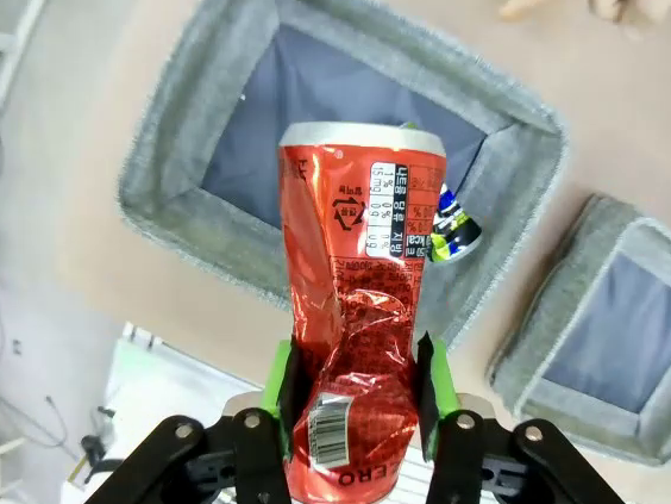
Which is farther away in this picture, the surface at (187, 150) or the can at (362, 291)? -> The surface at (187, 150)
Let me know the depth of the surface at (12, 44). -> 112.1 centimetres
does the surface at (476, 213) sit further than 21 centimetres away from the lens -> Yep
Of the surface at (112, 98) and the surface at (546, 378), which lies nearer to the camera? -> The surface at (112, 98)
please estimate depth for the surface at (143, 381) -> 56.7 centimetres
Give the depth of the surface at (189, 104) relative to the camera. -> 33.5 centimetres
